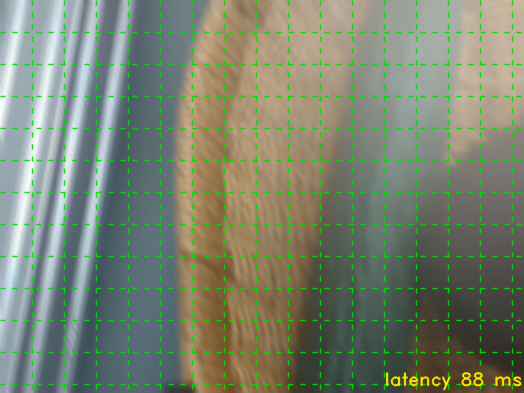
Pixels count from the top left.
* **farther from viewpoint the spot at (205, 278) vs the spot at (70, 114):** The spot at (70, 114)
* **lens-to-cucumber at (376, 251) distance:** 28.9 cm
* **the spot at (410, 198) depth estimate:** 29.6 cm
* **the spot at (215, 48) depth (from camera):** 32.3 cm
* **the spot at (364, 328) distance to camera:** 27.8 cm
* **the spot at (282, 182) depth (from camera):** 34.4 cm
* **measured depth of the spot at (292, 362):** 31.5 cm
